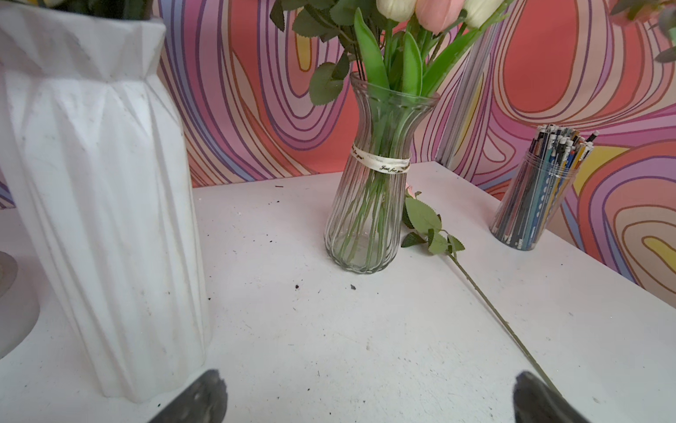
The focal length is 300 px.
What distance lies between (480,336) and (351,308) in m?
0.15

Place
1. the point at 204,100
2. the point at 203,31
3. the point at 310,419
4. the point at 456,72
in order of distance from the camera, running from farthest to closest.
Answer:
1. the point at 456,72
2. the point at 204,100
3. the point at 203,31
4. the point at 310,419

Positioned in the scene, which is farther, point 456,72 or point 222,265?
point 456,72

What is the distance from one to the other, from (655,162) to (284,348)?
681 mm

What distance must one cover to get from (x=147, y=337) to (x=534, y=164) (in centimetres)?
52.2

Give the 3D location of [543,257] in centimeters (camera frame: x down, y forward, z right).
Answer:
(7.7, 48.7, 36.3)

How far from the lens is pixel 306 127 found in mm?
590

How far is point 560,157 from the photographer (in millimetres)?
420

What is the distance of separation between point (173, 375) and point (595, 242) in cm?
75.0

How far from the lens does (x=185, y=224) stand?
193mm

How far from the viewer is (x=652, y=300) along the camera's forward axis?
0.43m

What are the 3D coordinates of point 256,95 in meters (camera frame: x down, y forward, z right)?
(-0.182, 0.519, -0.134)

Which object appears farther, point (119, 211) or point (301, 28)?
point (301, 28)

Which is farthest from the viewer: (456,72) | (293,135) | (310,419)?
(456,72)

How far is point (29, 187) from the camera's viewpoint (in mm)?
147

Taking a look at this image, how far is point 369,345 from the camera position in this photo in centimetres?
30.0

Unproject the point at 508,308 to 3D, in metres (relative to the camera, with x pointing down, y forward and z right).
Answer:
(0.122, 0.372, 0.228)

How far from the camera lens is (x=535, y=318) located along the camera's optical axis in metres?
0.36

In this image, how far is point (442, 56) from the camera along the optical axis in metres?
0.27

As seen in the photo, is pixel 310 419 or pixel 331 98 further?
pixel 331 98

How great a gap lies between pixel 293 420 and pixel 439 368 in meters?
0.15

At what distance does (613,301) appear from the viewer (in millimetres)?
419

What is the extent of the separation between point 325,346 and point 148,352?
147 millimetres
